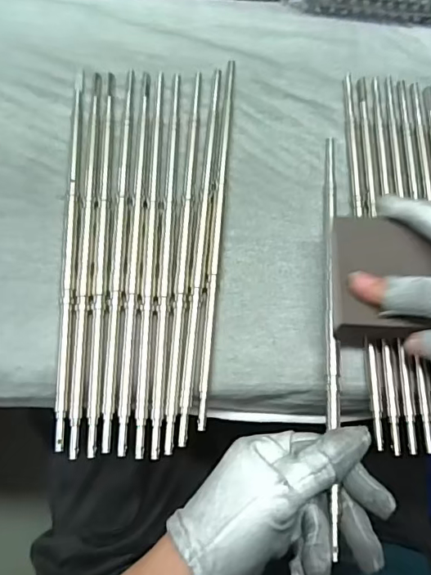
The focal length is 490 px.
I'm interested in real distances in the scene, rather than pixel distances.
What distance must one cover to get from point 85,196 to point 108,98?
0.270 ft

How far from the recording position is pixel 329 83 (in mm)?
366

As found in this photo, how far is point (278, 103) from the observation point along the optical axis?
36.0cm

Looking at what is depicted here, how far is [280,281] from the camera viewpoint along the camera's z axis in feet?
1.046

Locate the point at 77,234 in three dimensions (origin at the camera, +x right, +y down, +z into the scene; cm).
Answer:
(-9.0, -3.5, 31.7)

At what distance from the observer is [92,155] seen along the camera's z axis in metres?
0.338

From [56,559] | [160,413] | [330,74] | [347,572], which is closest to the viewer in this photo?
[347,572]

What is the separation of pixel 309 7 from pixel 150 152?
184mm

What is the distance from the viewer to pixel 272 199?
0.337m

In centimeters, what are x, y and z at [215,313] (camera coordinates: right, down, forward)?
(0.0, 1.6, 30.8)

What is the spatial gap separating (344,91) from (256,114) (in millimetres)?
71

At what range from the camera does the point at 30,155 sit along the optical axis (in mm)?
338

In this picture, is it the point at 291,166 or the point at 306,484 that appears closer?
the point at 306,484

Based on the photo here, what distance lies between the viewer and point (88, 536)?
0.407 m

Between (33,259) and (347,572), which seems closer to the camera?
(347,572)

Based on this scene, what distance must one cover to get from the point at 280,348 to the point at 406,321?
76 millimetres

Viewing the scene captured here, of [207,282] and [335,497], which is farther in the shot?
[207,282]

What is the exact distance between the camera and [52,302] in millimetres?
304

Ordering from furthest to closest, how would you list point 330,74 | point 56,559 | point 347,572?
point 56,559 → point 330,74 → point 347,572

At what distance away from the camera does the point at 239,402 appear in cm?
31.1

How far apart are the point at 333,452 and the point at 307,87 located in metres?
0.260

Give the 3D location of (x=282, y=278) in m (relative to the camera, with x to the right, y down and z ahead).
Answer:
(0.044, -0.006, 0.319)

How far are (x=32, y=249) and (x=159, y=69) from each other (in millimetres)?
165
